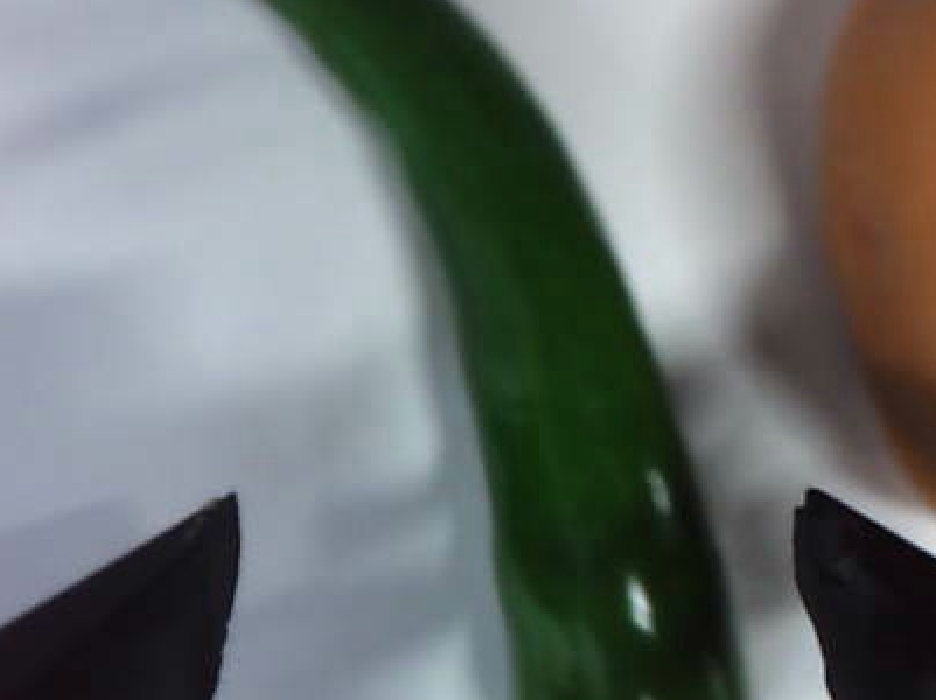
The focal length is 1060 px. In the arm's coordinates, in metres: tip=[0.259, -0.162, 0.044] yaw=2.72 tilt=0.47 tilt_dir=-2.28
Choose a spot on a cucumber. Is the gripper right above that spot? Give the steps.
Cucumber: pixel (549, 432)
Where the gripper would land: (518, 530)
Gap right in the image ≈ 0.003 m
Gap up in the image ≈ 0.012 m
Image right, in the arm's axes = (cos(yaw), sin(yaw)) = (cos(2.72), sin(2.72)) = (-0.912, 0.409)
Image up, in the arm's axes = (-sin(yaw), cos(yaw)) = (-0.409, -0.912)
Move = gap right × image right + gap up × image up = 0.003 × (-0.912, 0.409) + 0.012 × (-0.409, -0.912) = (-0.008, -0.010) m
Target = tip + move = (0.259, -0.162) + (-0.008, -0.010) = (0.251, -0.172) m
Distance to move = √((-0.008)² + (-0.010)²) = 0.013 m
Lined up (within 0.02 m)? 0.013 < 0.02, so yes
